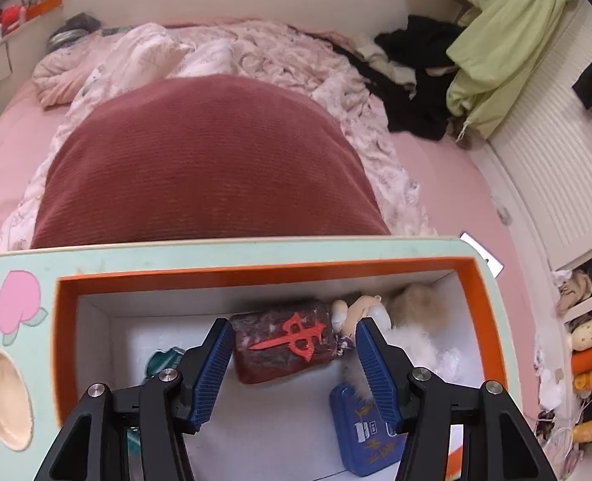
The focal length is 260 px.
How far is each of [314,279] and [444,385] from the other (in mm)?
76

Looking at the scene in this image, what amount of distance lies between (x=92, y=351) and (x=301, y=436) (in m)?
0.121

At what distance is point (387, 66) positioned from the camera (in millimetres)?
874

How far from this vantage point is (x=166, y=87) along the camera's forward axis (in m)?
0.183

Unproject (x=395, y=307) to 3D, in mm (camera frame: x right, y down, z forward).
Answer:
(64, 42, 156)

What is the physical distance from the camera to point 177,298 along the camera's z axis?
0.374 feet

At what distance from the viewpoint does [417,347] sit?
0.135m

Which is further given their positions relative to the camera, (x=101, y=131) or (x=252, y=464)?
(x=101, y=131)

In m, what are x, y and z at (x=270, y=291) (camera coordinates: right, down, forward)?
(-0.012, 0.025, 0.124)

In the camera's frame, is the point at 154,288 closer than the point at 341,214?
Yes

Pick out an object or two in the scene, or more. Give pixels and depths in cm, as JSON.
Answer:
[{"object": "dark red cushion", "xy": [205, 160], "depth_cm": 16.3}, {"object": "red cross emblem", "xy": [285, 341], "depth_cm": 12.3}]

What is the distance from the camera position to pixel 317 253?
0.118 meters

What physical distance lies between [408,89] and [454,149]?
1.025 ft

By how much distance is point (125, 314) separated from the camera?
0.389 feet

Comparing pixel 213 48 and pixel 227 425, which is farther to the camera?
pixel 213 48

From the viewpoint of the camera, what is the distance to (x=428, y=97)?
0.837m

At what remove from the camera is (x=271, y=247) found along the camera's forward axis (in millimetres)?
114

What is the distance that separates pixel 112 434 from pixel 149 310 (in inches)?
3.17
